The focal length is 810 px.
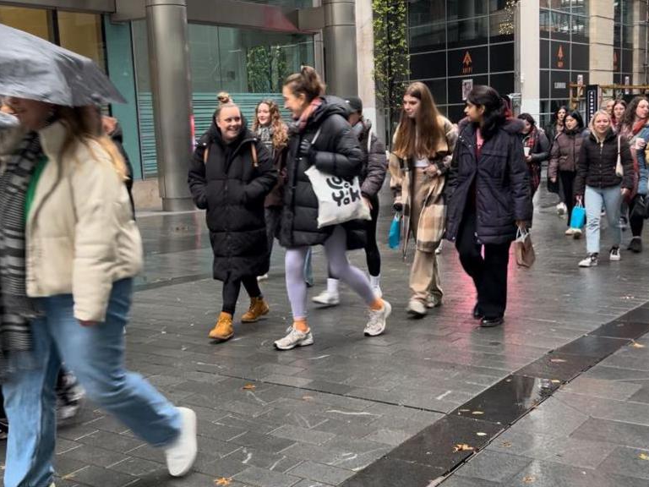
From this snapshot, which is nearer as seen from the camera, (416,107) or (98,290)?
(98,290)

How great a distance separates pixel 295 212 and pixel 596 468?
2855 millimetres

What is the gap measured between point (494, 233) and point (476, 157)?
622 mm

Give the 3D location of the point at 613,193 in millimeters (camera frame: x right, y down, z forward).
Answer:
(3313, -576, 9338)

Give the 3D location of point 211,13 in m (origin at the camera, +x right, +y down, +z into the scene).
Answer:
(-2.67, -5.45, 19.12)

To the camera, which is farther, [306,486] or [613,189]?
[613,189]

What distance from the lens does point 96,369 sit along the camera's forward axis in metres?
3.16

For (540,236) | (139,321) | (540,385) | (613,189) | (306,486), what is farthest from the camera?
(540,236)

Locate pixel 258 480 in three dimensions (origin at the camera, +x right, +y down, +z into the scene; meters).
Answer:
(-0.29, 1.05, 3.58)

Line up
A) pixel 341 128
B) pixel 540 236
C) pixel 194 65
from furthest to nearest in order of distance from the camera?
pixel 194 65 > pixel 540 236 > pixel 341 128

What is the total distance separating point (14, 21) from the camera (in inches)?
641

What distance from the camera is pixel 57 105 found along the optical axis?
304cm

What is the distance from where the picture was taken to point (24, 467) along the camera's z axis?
3094mm

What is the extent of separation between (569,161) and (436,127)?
5563mm

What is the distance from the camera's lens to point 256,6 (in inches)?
791

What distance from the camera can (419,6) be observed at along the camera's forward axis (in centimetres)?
3721

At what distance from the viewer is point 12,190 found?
3041mm

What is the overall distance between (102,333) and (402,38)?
24277mm

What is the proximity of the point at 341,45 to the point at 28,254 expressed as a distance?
742 inches

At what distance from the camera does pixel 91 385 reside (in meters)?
3.19

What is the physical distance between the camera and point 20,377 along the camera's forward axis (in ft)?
10.4

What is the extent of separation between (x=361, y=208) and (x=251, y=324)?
1550mm

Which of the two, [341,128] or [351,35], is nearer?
[341,128]
